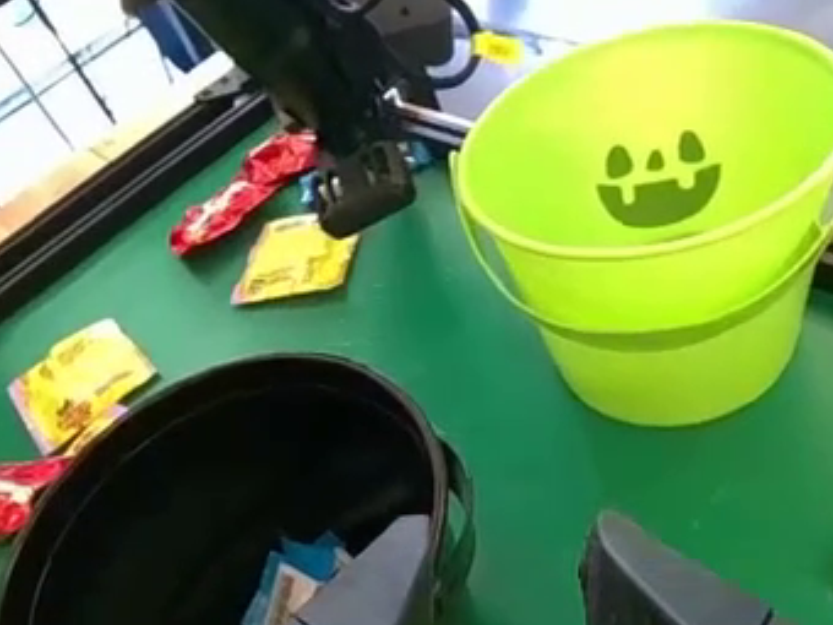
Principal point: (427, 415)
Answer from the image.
In the camera frame (x right, y down, z forward), what are the coordinates of the yellow Sour Patch packet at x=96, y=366 if the origin is placed at the point where the gripper's fingertips meet? Use inches. Answer: (-8.9, -1.8, 15.2)
